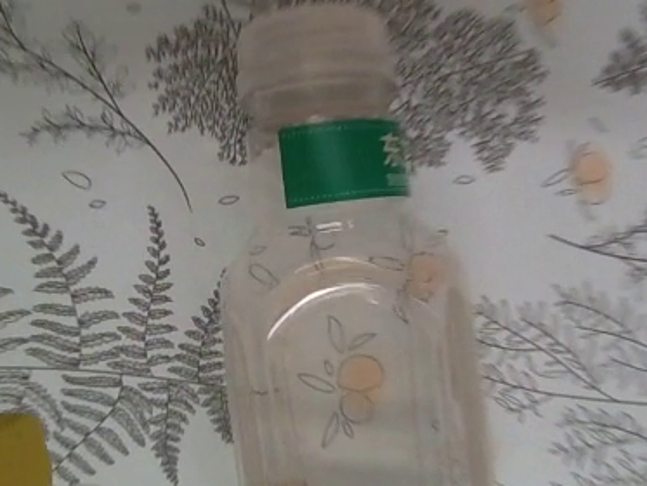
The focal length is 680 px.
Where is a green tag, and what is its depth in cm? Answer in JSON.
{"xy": [351, 158], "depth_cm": 15.6}
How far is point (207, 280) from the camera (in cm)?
19.7
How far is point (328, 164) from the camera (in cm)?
15.5
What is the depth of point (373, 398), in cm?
19.8
